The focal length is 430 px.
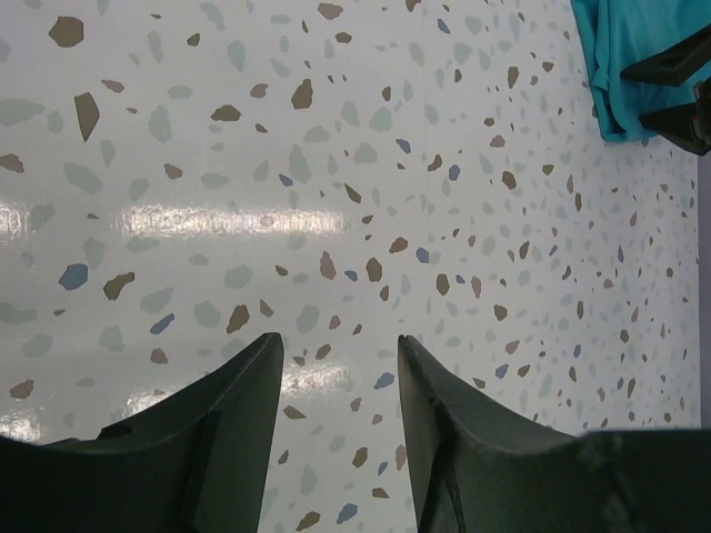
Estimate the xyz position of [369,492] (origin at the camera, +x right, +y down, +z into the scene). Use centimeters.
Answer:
(0.5, 17.5, 33.8)

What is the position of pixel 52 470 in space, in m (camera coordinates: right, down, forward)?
(-0.029, 0.019, 0.041)

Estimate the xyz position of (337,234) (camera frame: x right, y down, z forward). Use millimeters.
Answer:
(-19, -26, 322)

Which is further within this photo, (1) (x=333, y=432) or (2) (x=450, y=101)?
(2) (x=450, y=101)

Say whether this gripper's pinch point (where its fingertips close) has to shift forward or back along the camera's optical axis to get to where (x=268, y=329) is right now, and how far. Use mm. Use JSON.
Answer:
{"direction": "forward", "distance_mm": 147}

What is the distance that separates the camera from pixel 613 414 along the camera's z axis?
513mm

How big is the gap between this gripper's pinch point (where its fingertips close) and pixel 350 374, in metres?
0.19

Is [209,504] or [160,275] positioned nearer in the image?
[209,504]

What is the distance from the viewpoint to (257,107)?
0.952ft

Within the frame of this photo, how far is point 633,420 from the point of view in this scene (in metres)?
0.54

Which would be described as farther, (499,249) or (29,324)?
(499,249)

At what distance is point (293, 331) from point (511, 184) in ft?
0.84

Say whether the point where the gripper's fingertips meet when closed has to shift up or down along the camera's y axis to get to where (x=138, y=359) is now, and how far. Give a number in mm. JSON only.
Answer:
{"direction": "down", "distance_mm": 28}

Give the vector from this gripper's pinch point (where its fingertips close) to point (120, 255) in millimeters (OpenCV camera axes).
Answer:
(-132, -33, 101)

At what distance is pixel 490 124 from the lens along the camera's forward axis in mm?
404

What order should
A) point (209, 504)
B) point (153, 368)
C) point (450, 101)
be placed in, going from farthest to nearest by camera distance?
1. point (450, 101)
2. point (153, 368)
3. point (209, 504)

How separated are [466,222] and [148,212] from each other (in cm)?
25.7

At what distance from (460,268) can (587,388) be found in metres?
0.24

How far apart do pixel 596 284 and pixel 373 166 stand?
317mm

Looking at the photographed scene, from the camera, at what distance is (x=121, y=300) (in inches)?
9.83

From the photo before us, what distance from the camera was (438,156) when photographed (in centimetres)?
37.1

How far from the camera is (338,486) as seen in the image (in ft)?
1.06

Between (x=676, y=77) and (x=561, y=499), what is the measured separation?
20.71 inches

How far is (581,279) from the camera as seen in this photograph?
47.9cm

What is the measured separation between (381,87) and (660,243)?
1.495 feet

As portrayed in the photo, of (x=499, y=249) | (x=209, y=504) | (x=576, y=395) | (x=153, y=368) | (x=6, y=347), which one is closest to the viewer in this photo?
(x=209, y=504)

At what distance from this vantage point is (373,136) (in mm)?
338
